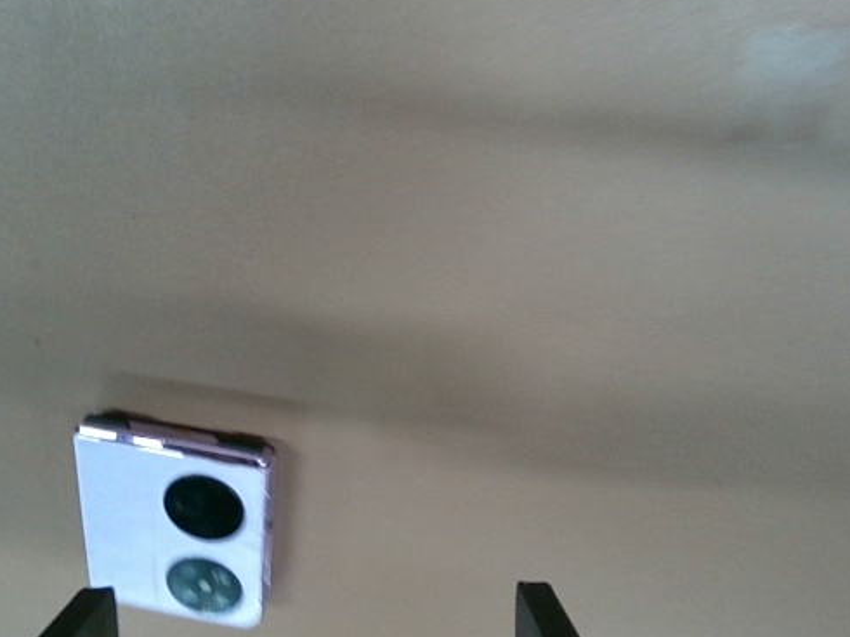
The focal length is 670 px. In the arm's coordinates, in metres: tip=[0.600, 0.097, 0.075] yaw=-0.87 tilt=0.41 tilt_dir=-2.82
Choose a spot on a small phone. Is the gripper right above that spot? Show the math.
Small phone: at (174, 495)
Going straight down, the gripper lands at: (370, 414)
Error right in the picture ≈ -0.071 m
Error up in the picture ≈ -0.032 m
Picture right, in the arm's axes = (cos(yaw), sin(yaw)) = (cos(-0.87), sin(-0.87)) = (0.645, -0.764)
Picture up, in the arm's axes = (-sin(yaw), cos(yaw)) = (0.764, 0.645)
Move = error right × picture right + error up × picture up = -0.071 × (0.645, -0.764) + (-0.032) × (0.764, 0.645) = (-0.070, 0.034) m
New position = tip + move = (0.600, 0.097) + (-0.070, 0.034) = (0.530, 0.131) m
Distance to move = √((-0.070)² + 0.034²) = 0.078 m
Lined up (within 0.02 m)? 0.078 ≥ 0.02, so no
